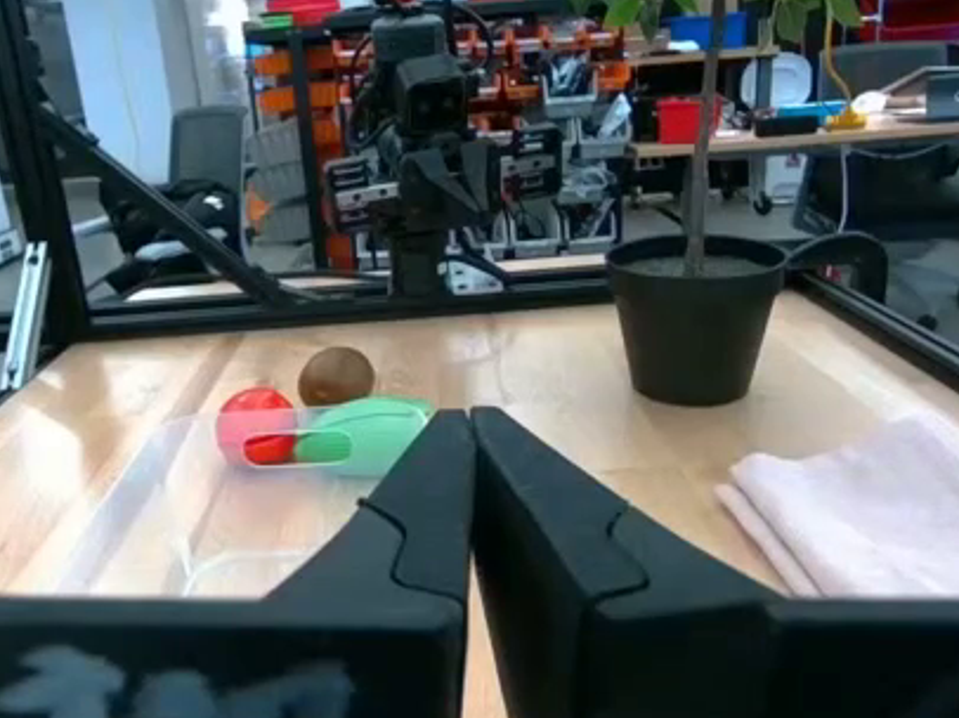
The real width of the round red toy food at (253,431) is roughly 4.9 cm.
The distance between the lens and the round red toy food at (253,431) is 48.3 cm.
